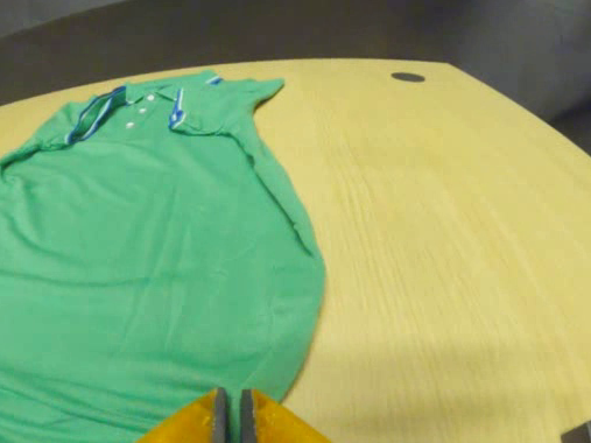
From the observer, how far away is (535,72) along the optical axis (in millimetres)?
565

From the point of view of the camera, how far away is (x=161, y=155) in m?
0.331

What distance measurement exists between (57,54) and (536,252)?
83.5 cm

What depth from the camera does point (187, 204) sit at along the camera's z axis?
0.268 m

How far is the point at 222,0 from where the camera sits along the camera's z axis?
54.2cm

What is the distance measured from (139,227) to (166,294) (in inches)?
2.89

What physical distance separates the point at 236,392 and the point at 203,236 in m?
0.121

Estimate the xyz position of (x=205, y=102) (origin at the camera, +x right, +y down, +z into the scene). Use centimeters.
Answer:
(-10.6, -16.8, 43.0)

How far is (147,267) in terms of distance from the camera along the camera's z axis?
0.711ft

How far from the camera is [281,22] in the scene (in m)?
0.582

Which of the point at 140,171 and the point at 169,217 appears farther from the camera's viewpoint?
the point at 140,171

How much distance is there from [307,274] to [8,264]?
0.218 metres

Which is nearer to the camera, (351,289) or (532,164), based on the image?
(351,289)

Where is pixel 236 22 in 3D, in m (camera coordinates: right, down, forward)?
(-0.091, -0.405, 0.577)

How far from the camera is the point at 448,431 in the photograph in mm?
129

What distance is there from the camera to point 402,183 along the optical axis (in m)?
0.283

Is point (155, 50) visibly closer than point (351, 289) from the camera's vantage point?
No

